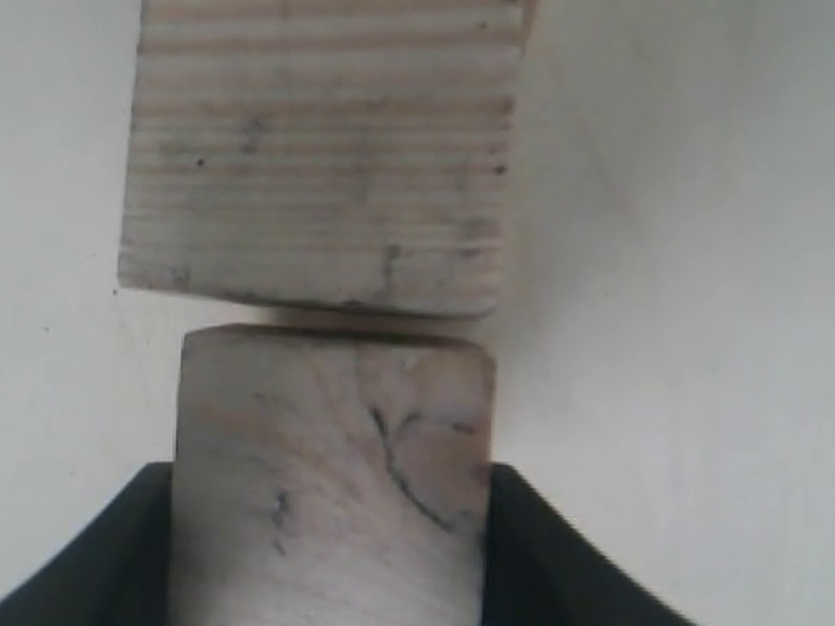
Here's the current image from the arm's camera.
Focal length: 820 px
Q: In this image, is the smallest cube less than 16 millimetres from the tips of the fingers? Reply YES or NO.
A: NO
